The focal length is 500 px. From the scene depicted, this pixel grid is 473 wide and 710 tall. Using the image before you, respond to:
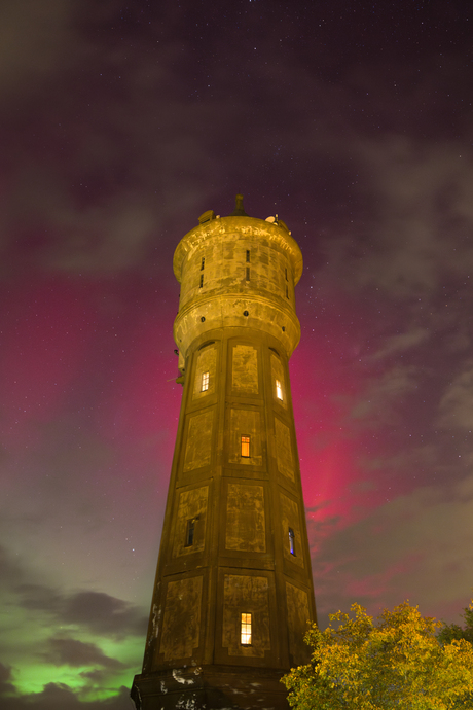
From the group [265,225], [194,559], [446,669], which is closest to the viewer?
[446,669]

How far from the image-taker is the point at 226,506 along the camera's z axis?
85.6 ft

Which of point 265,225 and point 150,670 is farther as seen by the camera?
point 265,225

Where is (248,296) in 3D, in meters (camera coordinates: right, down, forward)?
(0.80, -3.93, 33.66)

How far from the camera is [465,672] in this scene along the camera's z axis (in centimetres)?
1694

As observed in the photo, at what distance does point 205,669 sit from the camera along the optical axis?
20.9m

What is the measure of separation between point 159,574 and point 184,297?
1908 centimetres

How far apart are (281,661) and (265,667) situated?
30.8 inches

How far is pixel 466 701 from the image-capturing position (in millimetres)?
20406

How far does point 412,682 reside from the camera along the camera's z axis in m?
17.3

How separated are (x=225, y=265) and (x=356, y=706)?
26361 mm

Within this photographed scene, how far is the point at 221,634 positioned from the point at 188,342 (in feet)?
63.0

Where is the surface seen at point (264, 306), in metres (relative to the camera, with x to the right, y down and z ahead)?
(1.94, -3.34, 34.03)

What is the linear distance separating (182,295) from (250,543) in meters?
19.2

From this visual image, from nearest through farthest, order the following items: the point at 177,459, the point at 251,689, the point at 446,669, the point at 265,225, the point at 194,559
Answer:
the point at 446,669 < the point at 251,689 < the point at 194,559 < the point at 177,459 < the point at 265,225

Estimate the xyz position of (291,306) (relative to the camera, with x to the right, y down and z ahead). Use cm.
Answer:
(407, -362, 3681)

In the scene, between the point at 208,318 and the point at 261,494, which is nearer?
the point at 261,494

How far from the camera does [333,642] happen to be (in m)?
20.2

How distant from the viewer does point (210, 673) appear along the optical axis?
20.8 m

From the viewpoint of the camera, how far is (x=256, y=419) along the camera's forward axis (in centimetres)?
3009

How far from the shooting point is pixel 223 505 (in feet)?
85.5

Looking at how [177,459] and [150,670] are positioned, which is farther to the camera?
[177,459]

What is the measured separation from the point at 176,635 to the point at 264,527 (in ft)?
21.3
